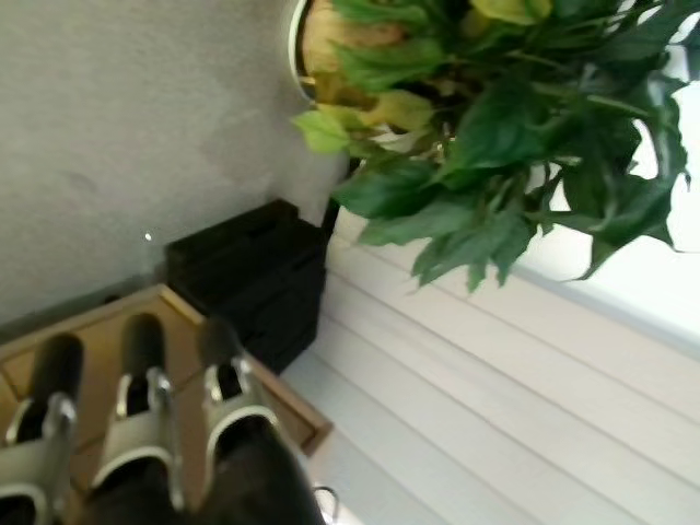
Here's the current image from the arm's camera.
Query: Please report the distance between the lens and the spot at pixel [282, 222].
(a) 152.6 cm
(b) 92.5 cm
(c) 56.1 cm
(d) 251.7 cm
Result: (c) 56.1 cm
